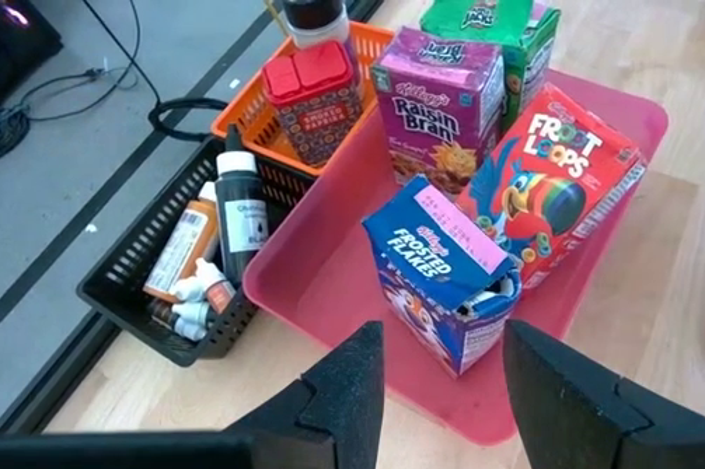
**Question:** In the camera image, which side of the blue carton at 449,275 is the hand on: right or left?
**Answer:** left

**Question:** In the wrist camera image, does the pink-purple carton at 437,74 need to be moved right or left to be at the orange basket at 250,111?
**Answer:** left

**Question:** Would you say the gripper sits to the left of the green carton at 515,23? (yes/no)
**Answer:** yes

